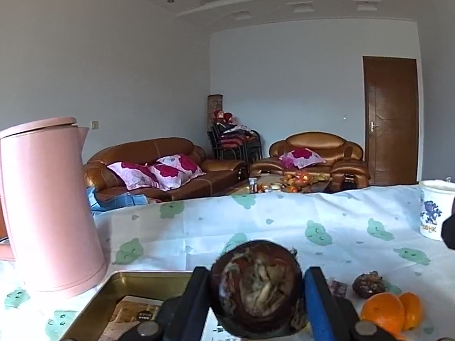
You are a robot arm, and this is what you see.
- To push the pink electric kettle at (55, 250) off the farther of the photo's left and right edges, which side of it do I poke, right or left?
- left
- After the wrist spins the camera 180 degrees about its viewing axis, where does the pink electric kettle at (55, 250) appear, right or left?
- right
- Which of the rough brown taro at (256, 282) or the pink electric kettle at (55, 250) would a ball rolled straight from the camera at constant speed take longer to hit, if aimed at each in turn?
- the pink electric kettle
